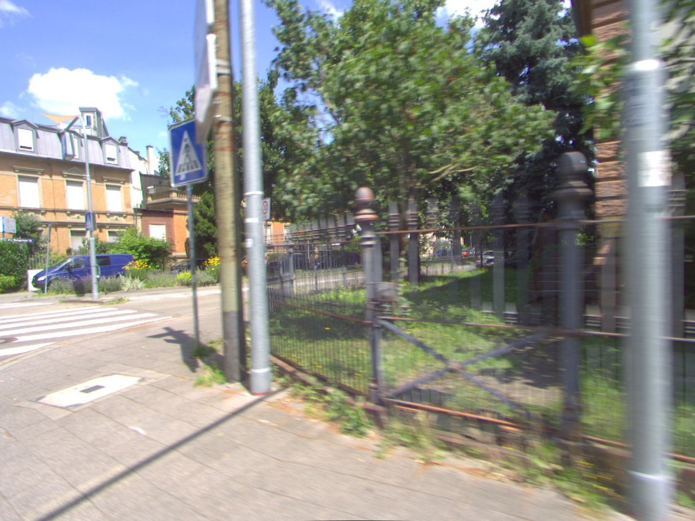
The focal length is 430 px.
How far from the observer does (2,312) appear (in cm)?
1209

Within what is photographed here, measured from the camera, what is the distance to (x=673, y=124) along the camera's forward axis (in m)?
1.78

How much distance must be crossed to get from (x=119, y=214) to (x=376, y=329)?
31490mm

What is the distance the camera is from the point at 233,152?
434cm

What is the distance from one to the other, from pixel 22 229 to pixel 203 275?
461 inches

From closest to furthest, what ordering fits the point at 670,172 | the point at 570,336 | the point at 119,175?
the point at 670,172 < the point at 570,336 < the point at 119,175

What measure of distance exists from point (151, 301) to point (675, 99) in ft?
47.2

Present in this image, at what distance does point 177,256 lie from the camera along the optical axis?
35253 mm

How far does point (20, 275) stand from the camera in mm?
23466

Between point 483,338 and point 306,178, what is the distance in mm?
3059

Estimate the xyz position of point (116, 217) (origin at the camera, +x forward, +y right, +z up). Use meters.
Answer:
(31.53, -16.84, 3.02)

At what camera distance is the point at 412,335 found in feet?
17.1

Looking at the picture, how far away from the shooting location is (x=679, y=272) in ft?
6.40

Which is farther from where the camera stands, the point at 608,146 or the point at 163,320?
the point at 163,320

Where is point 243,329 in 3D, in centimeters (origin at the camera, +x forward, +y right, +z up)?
(442, -107, -69)

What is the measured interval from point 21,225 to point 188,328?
2386cm

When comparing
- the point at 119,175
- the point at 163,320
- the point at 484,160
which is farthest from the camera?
the point at 119,175

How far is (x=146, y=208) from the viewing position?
38.0m

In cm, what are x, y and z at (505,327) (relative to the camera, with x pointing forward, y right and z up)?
(615, 231, -93)

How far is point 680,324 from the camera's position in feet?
6.47

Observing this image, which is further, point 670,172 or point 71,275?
point 71,275

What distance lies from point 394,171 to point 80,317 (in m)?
9.37

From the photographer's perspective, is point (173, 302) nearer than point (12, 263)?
Yes
